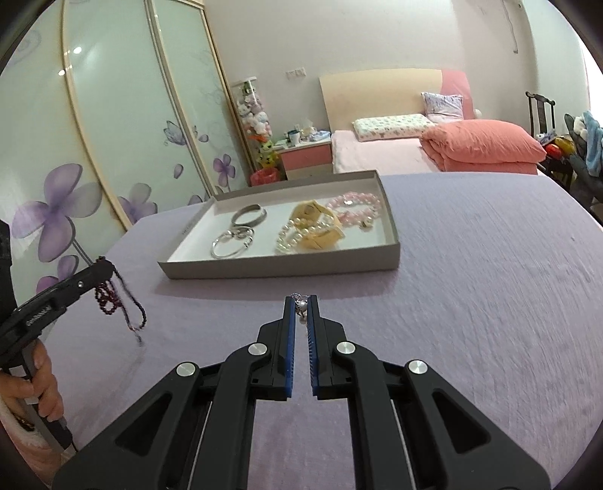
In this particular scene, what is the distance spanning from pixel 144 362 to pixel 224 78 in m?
2.446

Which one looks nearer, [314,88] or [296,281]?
[296,281]

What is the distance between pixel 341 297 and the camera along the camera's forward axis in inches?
9.01

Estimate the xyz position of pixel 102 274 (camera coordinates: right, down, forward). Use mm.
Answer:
(-179, 26, 152)

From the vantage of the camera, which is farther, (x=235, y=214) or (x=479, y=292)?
(x=235, y=214)

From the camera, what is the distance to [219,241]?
37.1 centimetres

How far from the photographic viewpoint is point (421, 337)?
170 millimetres

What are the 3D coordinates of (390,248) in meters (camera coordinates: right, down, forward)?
(0.088, 0.003, 0.219)

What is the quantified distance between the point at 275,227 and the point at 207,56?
7.343ft

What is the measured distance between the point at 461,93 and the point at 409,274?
239.8 cm

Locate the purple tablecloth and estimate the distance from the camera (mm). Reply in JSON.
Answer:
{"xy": [489, 302], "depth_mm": 168}

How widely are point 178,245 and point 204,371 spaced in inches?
13.30

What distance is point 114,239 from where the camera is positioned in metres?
0.800

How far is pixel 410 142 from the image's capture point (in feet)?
4.701

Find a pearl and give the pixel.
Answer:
(301,307)

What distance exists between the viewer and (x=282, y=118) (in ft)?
6.704

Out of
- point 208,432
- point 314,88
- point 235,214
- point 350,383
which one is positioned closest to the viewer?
point 208,432

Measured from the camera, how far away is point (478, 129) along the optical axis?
0.837 m

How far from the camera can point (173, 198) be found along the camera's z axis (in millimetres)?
1265
